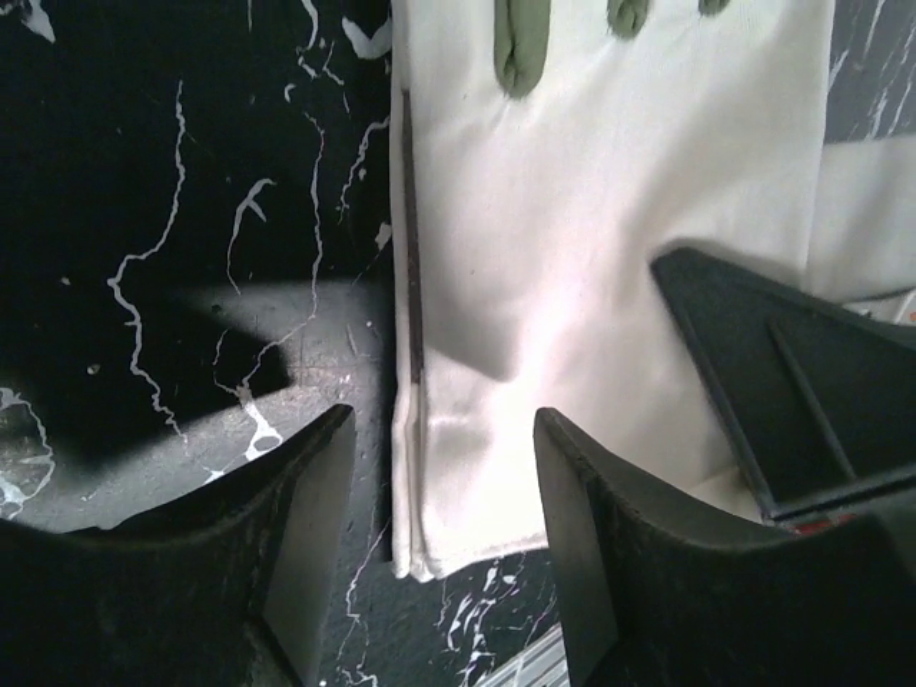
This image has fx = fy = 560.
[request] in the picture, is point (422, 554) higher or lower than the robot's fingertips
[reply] lower
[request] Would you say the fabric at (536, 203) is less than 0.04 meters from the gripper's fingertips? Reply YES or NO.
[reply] NO
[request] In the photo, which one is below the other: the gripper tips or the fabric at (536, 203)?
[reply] the gripper tips
